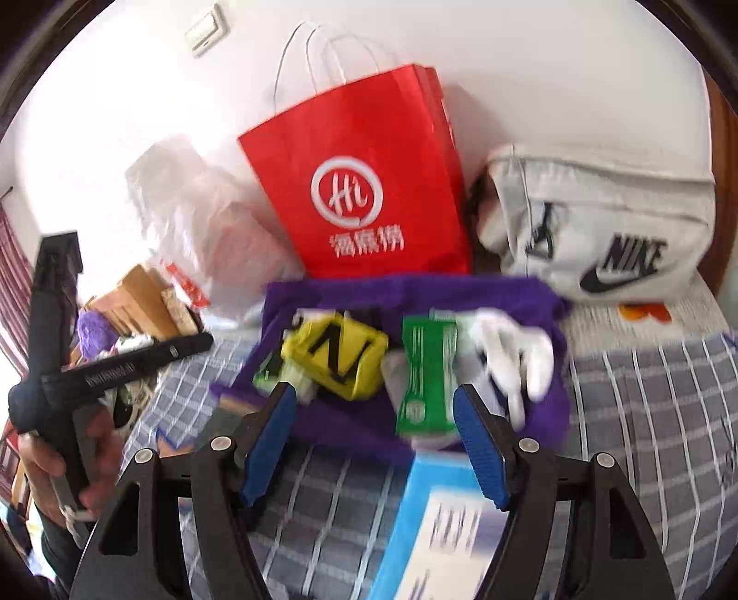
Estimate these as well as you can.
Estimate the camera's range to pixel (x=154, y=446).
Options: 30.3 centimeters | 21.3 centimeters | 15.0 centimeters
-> 30.3 centimeters
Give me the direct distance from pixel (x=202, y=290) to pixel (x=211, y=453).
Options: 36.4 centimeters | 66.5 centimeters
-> 36.4 centimeters
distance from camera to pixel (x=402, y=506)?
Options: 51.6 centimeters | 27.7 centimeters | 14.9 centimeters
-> 14.9 centimeters
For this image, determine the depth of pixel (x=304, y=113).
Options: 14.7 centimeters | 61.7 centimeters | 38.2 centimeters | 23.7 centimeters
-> 23.7 centimeters
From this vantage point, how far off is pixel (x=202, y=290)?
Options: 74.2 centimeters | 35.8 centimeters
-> 35.8 centimeters
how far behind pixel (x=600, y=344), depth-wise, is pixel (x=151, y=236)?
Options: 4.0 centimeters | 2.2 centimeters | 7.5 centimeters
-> 7.5 centimeters
